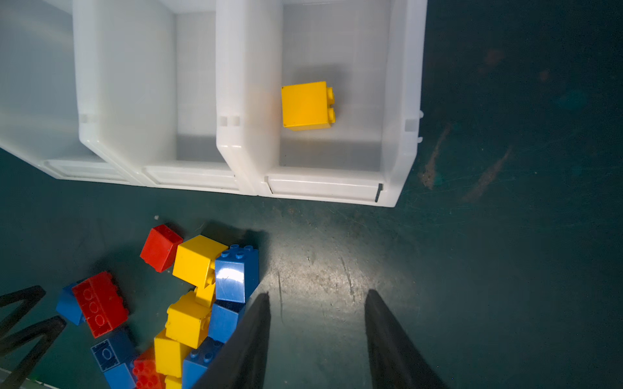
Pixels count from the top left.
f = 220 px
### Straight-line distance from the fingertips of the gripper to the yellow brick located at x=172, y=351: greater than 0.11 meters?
Yes.

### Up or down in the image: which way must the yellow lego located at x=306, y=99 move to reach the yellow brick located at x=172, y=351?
Down.

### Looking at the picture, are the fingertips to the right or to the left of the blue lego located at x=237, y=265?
Right.

